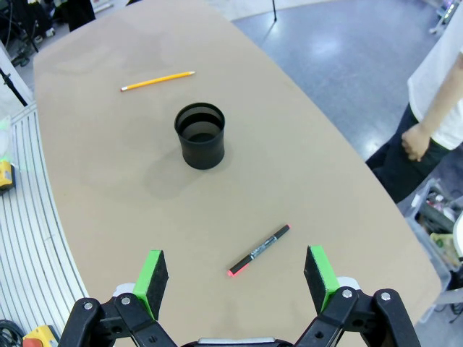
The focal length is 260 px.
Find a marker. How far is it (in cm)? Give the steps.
Pixel: (260, 249)
Endpoints: (228, 274), (289, 227)
Size in pixels = √((289 − 228)² + (274 − 227)²) = 77 px
Actual size ≈ 13.2 cm
Distance from the camera = focal length × actual size / size in pixels = 260 × 13.2 / 77 = 44.6 cm
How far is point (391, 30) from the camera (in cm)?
237.5
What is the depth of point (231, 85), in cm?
57.6
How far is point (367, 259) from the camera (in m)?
0.432
